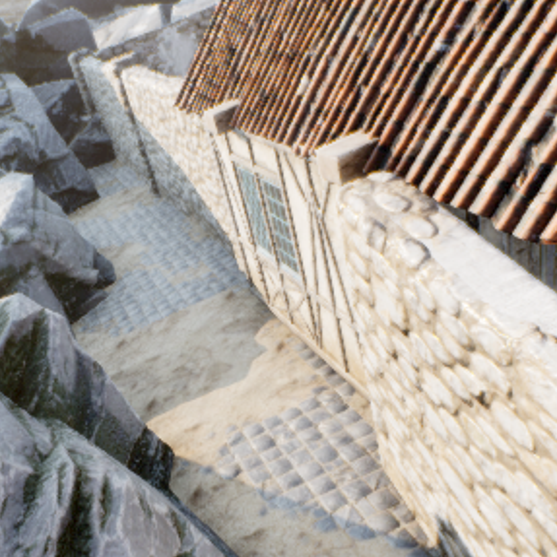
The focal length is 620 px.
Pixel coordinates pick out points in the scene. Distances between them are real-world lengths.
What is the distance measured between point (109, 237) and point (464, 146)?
435 inches

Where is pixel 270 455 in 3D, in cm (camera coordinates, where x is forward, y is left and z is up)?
(702, 10, -204)

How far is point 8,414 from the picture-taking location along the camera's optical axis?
13.5 ft

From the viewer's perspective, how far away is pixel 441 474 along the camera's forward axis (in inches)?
188

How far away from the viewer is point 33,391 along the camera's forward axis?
547 cm

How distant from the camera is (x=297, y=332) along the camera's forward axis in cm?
896

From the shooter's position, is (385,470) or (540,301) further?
(385,470)

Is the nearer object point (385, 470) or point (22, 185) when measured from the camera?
point (385, 470)

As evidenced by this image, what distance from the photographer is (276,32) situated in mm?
7871

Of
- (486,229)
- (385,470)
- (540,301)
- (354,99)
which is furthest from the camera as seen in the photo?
(385,470)

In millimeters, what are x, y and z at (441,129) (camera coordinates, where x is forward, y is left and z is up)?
(4956, -1075, 997)

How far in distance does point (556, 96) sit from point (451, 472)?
244 cm

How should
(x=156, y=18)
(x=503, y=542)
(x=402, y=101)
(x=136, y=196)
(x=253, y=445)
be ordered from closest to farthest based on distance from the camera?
(x=503, y=542), (x=402, y=101), (x=253, y=445), (x=136, y=196), (x=156, y=18)

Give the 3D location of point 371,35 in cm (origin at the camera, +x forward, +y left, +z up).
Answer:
(615, -72, 205)

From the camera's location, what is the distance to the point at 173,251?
1285 centimetres

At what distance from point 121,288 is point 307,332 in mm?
4751

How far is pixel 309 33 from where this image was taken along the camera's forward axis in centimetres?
713

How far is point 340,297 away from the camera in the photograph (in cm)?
721

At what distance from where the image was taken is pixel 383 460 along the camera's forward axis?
21.1 feet

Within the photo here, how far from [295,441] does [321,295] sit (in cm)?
176

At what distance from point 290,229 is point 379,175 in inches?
103

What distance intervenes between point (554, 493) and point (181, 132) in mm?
10005

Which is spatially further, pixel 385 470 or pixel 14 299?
pixel 385 470
